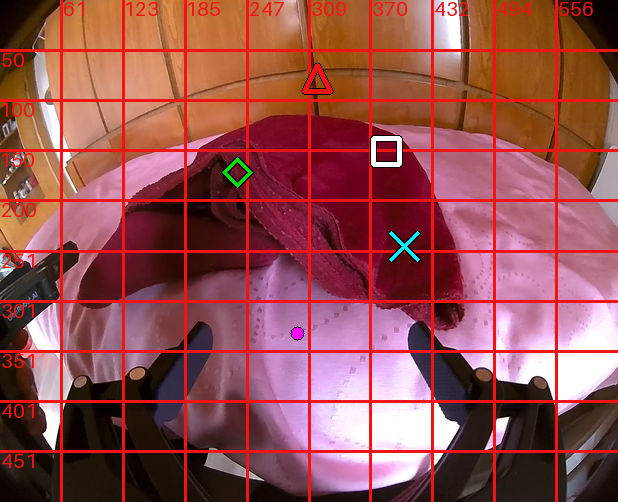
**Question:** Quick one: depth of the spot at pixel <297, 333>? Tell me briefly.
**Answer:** I'd estimate 144mm.

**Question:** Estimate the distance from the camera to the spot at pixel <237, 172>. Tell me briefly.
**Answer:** It's roughly 105mm from the lens.

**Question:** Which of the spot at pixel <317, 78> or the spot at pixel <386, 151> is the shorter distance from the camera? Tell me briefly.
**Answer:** The spot at pixel <386, 151>, by the look of it.

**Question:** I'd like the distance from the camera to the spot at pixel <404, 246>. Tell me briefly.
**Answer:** About 153mm from the camera.

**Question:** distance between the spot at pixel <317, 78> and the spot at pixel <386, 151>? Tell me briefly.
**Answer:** Looks like 373mm.

